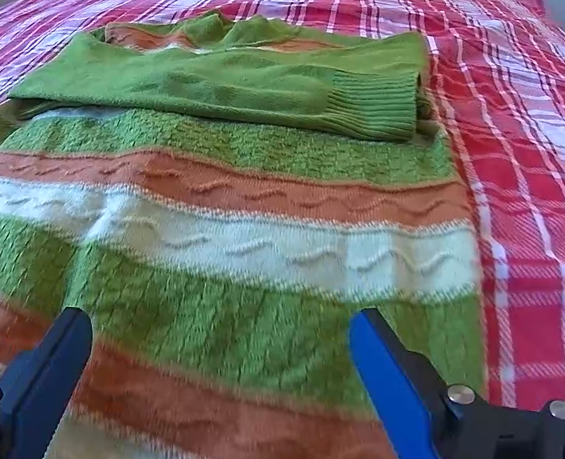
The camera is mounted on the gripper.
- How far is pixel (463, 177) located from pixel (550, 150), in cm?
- A string stretched from pixel (463, 177) to pixel (550, 150) would measure 12.5cm.
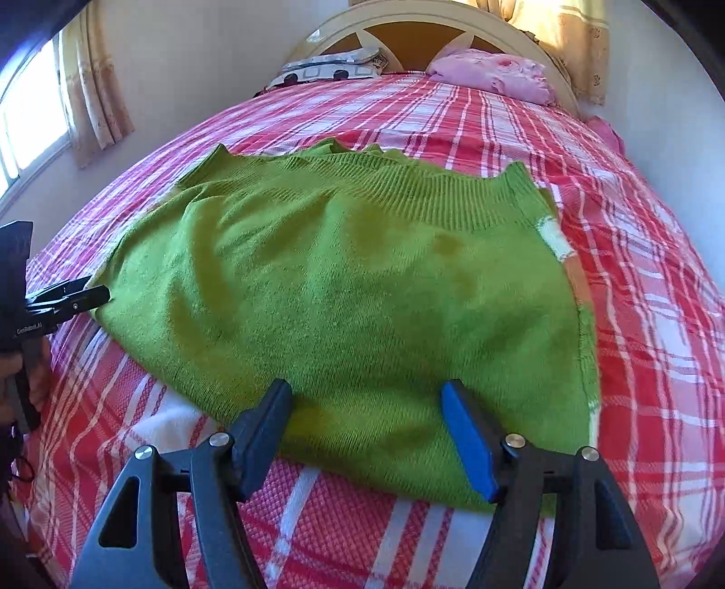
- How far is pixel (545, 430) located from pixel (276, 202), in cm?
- A string stretched from pixel (545, 430) to pixel (276, 202) would measure 23.2cm.
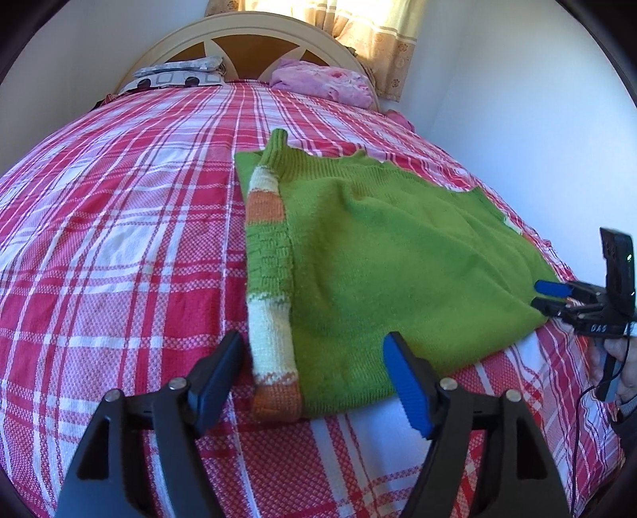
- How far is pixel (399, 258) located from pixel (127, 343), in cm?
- A string stretched from pixel (399, 258) to pixel (127, 343) would measure 17.2cm.
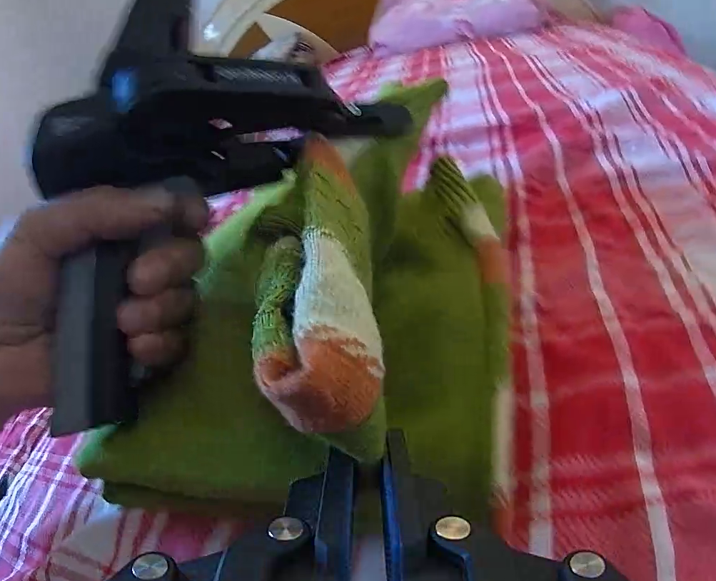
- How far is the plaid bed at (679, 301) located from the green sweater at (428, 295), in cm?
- A string stretched from the plaid bed at (679, 301) to the green sweater at (428, 295) would measure 12.9cm.
